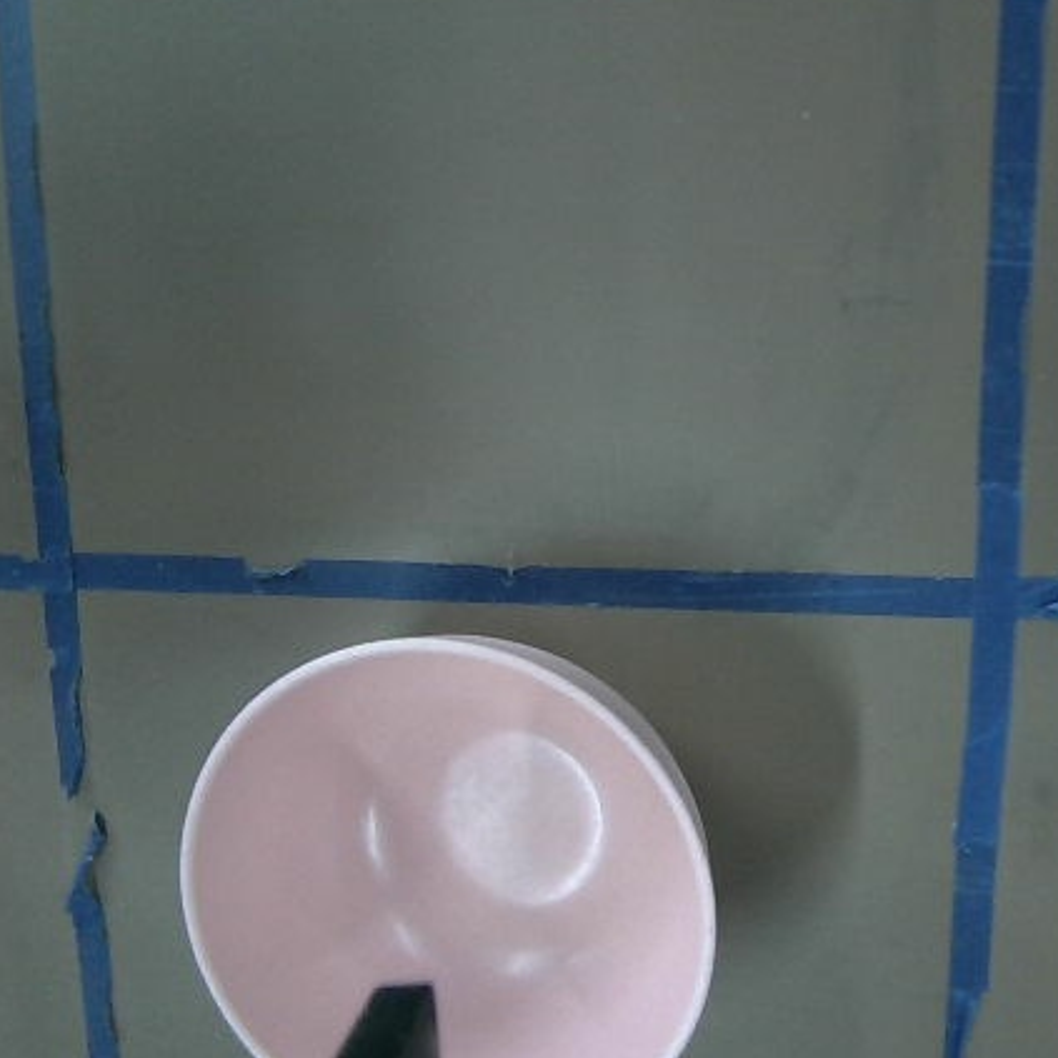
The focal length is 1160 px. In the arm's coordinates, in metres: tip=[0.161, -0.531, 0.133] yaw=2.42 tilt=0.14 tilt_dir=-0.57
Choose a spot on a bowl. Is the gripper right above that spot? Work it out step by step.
Bowl: pixel (448, 896)
Spot straight below the gripper: (822, 756)
Offset right in the image ≈ -0.094 m
Offset up in the image ≈ -0.036 m
Image right, in the arm's axes = (cos(yaw), sin(yaw)) = (cos(2.42), sin(2.42)) = (-0.751, 0.661)
Image up, in the arm's axes = (-sin(yaw), cos(yaw)) = (-0.661, -0.751)
Move = offset right × image right + offset up × image up = -0.094 × (-0.751, 0.661) + (-0.036) × (-0.661, -0.751) = (0.094, -0.035) m
Goal = tip + move = (0.161, -0.531) + (0.094, -0.035) = (0.255, -0.566) m
Length of the move = √(0.094² + (-0.035)²) = 0.100 m
Lined up (within 0.02 m)? 0.100 ≥ 0.02, so no
